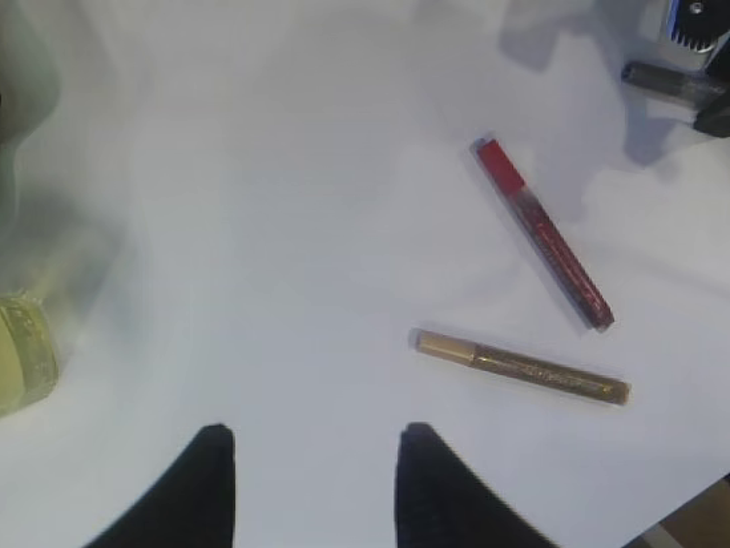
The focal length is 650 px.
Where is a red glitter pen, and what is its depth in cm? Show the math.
Position in the image: (563, 262)
Endpoints: (482, 141), (606, 327)
Apparent size = sqrt((606 - 482)**2 + (327 - 141)**2) = 224 px
True size ~ 13.0 cm
Depth = focal length * true size / apparent size = 650 * 13.0 / 224 = 37.7 cm
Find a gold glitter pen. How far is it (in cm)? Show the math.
Position in the image: (492, 359)
Endpoints: (416, 340), (628, 395)
Apparent size = sqrt((628 - 416)**2 + (395 - 340)**2) = 219 px
True size ~ 12.8 cm
Depth = focal length * true size / apparent size = 650 * 12.8 / 219 = 38.0 cm
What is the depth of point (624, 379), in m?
0.395
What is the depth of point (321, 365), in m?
0.380
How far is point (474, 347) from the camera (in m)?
0.381
